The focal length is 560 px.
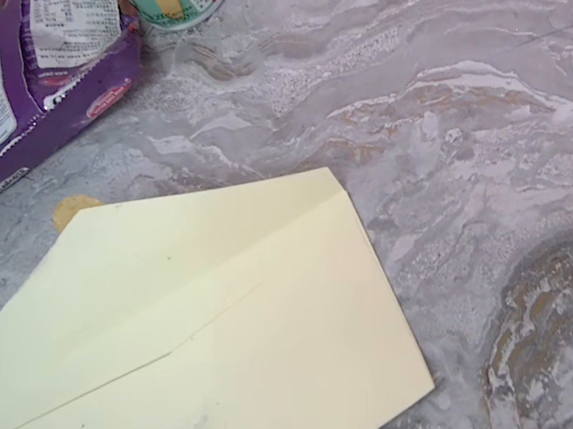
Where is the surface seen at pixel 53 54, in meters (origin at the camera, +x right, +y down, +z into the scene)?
(-0.136, -0.096, 0.401)

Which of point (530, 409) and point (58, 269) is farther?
point (58, 269)

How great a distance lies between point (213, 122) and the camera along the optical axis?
1.207 ft

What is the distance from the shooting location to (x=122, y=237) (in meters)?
0.35

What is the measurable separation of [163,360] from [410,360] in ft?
0.42

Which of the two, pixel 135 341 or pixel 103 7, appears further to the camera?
pixel 103 7

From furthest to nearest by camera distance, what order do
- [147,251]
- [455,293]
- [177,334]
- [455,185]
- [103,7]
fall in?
[103,7] > [147,251] > [177,334] > [455,185] > [455,293]

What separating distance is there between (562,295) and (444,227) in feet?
0.22

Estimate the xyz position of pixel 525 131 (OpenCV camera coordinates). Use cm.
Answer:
(12.7, -4.1, 27.7)

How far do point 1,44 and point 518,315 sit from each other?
0.35 m

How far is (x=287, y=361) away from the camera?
287 millimetres

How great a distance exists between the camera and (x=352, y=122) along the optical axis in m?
0.33

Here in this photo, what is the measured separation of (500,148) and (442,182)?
0.04 meters

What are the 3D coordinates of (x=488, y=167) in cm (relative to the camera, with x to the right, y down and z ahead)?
(10.6, -2.3, 27.9)

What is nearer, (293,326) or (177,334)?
(293,326)

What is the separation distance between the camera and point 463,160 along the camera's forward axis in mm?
287

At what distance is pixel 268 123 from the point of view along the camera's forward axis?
35.0cm

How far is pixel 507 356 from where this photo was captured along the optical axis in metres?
0.24

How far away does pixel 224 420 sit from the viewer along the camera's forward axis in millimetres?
290

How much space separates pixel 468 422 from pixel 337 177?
13.8 centimetres

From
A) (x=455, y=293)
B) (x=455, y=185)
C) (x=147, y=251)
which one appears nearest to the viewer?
(x=455, y=293)

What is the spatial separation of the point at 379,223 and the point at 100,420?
0.522ft

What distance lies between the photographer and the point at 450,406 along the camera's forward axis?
0.25 m
